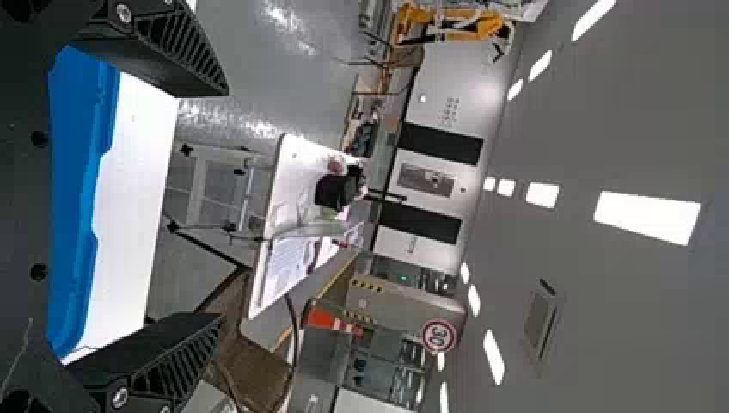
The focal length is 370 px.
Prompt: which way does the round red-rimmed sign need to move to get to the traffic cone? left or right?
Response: left

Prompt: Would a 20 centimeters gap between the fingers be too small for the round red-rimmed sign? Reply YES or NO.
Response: YES

